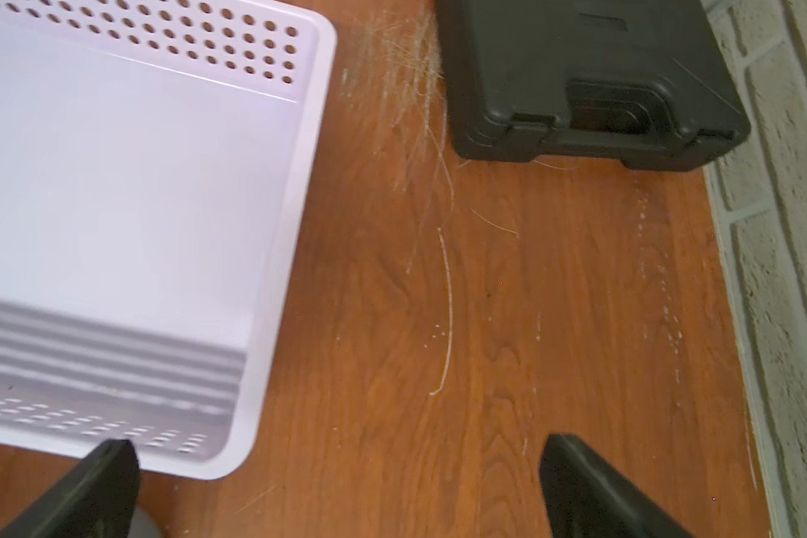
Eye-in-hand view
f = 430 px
Query: Compute the x-y correction (tool frame, no approach) needed to point the gripper at the basket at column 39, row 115.
[A] left by 0.219 m and up by 0.015 m
[B] right by 0.219 m and up by 0.015 m
Result: A
Query: Compute the x-y correction (tool frame, no approach) needed to point the gripper at the black case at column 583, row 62.
[A] left by 0.184 m and down by 0.044 m
[B] right by 0.184 m and up by 0.044 m
[C] left by 0.184 m and up by 0.044 m
[D] right by 0.184 m and down by 0.044 m
Result: B
Query: How far ahead of the fingertips is the basket, measured along the gripper's pointing direction?
[A] 0.240 m
[B] 0.141 m
Result: A
Query: After a 0.4 m push forward along its pointing axis, is the end effector still shy of the black case?
[A] Yes
[B] No
Result: B
